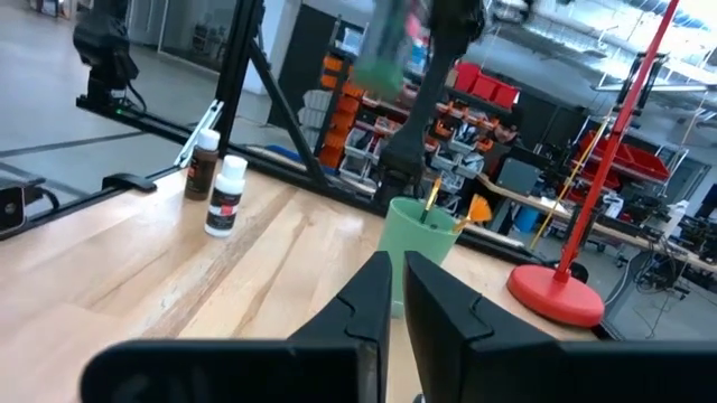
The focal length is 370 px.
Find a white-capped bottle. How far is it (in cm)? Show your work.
Position in the image: (230, 183)
Edge pixels: (216, 236), (236, 157)
Apparent size = sqrt((236 - 216)**2 + (236 - 157)**2) = 81 px
Real size ~ 10.3 cm
Depth = focal length * real size / apparent size = 370 * 10.3 / 81 = 47.0 cm
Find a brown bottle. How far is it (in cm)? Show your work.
Position in the image: (205, 155)
Edge pixels: (195, 199), (210, 130)
Apparent size = sqrt((210 - 195)**2 + (199 - 130)**2) = 71 px
Real size ~ 10.0 cm
Depth = focal length * real size / apparent size = 370 * 10.0 / 71 = 52.1 cm
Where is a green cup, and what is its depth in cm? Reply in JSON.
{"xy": [407, 235], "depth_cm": 38.8}
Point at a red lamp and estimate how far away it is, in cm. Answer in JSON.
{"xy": [561, 298], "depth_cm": 56.6}
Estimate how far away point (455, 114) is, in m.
2.190
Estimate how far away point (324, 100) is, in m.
2.649
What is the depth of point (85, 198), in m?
0.425
